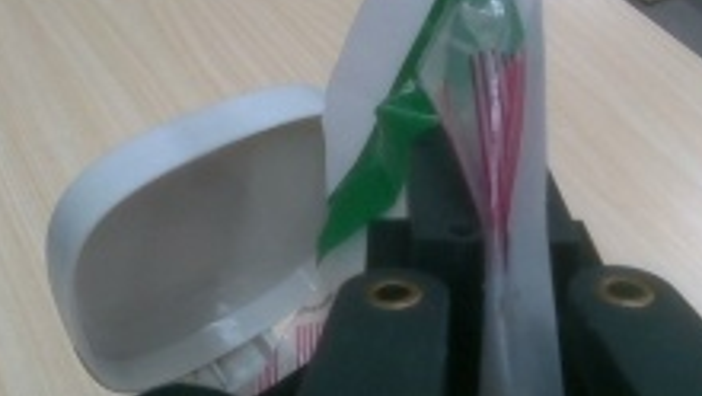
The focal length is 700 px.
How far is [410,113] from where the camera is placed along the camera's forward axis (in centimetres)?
10.5

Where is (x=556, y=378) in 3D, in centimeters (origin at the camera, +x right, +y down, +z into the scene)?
(2.1, 1.8, 7.0)

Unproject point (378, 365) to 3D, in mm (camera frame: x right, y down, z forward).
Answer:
(3, 14, 62)

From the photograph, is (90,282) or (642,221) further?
(642,221)

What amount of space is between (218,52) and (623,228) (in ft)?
0.840

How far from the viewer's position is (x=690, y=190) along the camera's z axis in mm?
408

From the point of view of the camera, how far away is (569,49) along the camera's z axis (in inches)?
18.90

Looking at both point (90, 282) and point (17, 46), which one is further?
point (17, 46)

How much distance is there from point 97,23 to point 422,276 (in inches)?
15.52

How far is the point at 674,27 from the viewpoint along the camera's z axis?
166.4cm

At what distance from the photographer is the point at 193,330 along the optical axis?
0.181 m

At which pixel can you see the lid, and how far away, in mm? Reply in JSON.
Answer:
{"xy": [180, 228], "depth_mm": 149}

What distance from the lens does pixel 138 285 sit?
0.502ft

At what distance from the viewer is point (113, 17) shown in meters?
0.423

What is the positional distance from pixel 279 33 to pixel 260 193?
0.975 ft

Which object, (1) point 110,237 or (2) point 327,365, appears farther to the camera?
(1) point 110,237

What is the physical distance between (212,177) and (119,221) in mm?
20

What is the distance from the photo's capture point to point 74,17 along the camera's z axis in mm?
418
